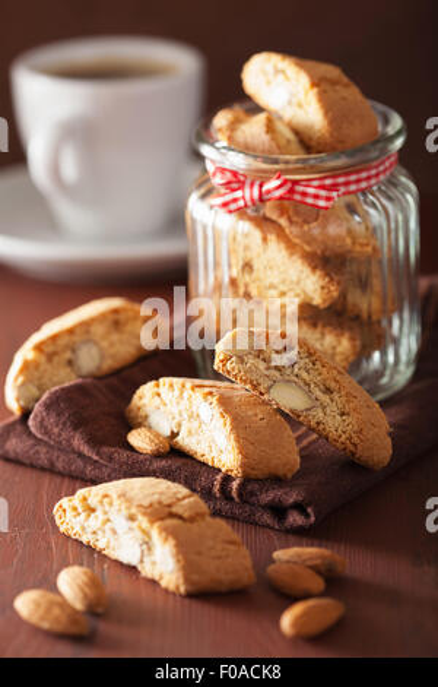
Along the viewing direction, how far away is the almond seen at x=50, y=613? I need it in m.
0.492
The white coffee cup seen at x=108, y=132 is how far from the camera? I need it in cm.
73.1
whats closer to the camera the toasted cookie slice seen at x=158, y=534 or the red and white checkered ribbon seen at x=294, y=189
toasted cookie slice
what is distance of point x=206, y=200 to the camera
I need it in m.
0.614
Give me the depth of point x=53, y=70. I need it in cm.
75.9
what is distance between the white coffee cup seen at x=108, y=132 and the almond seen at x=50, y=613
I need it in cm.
29.3
